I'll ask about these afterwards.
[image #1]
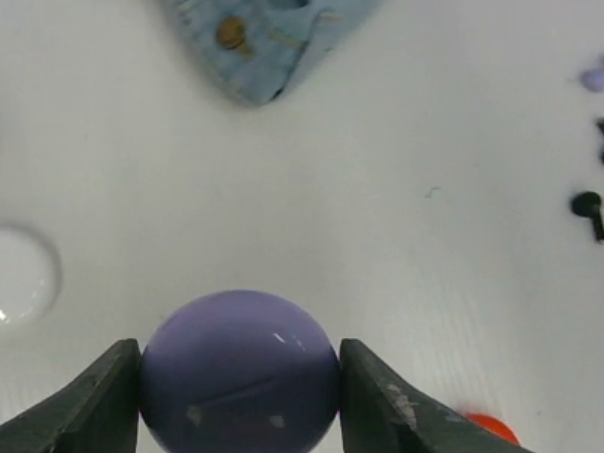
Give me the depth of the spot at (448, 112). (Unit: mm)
357 millimeters
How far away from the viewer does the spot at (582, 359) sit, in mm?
342 millimeters
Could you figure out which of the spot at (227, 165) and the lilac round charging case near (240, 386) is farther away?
the spot at (227, 165)
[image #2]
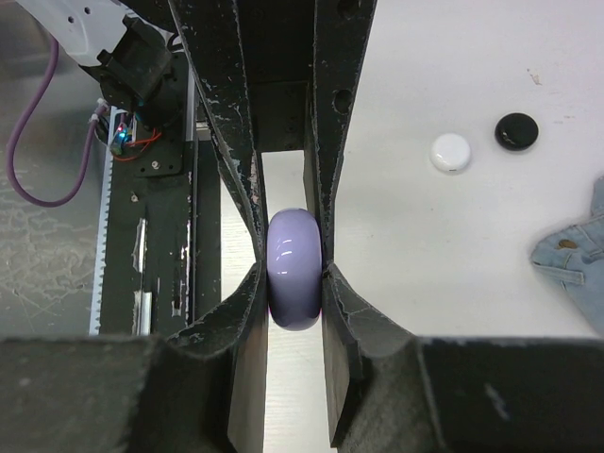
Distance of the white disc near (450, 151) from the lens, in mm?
455 millimeters
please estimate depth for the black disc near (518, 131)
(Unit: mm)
451 millimeters
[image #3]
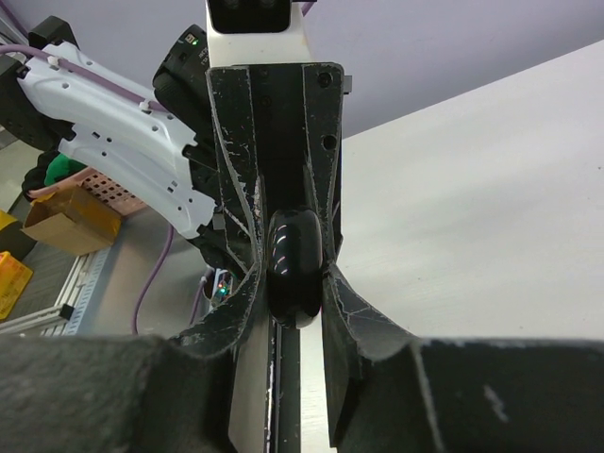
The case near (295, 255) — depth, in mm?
126 millimeters
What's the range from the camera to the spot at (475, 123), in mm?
598 millimeters
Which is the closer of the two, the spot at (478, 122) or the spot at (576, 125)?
the spot at (576, 125)
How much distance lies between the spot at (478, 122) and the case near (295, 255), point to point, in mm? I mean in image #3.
584 millimeters
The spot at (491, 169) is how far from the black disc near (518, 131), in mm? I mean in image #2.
55 millimeters
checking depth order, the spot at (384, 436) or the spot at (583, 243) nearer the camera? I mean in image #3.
the spot at (384, 436)
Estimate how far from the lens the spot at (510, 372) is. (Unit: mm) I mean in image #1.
327 millimeters
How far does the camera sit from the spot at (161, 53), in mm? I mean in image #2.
420 millimeters
